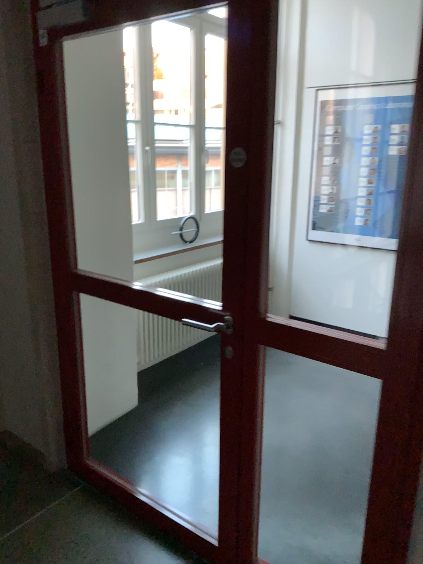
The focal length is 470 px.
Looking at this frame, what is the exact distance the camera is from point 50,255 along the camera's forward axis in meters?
2.16

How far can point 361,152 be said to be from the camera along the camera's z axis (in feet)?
12.7

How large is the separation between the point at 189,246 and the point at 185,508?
7.43 feet

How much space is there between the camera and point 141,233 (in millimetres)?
3541

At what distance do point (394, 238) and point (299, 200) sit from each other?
91 centimetres

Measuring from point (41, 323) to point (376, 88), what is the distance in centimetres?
308

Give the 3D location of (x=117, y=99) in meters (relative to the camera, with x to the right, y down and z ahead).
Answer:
(-0.51, -0.95, 2.54)

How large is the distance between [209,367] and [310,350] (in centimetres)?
229

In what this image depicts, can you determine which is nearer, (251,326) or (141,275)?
(251,326)

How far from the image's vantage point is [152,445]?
2680 mm

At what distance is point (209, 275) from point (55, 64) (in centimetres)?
213

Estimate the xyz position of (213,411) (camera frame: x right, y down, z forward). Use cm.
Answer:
(2, 87, 301)

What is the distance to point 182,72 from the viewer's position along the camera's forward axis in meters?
3.77

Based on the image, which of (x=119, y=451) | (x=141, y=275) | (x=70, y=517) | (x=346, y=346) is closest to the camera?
(x=346, y=346)

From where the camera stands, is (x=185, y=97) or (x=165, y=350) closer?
(x=165, y=350)

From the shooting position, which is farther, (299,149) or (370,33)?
(299,149)

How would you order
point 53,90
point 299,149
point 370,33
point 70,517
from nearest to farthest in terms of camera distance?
point 53,90 < point 70,517 < point 370,33 < point 299,149

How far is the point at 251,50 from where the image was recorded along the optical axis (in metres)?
1.37

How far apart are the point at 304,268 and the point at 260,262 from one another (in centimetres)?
297

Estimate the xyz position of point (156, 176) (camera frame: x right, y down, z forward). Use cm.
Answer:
(-42, -78, 368)

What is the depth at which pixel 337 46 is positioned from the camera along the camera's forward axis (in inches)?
151

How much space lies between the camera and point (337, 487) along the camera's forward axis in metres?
2.35

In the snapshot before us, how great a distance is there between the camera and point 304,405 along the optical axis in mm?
3090
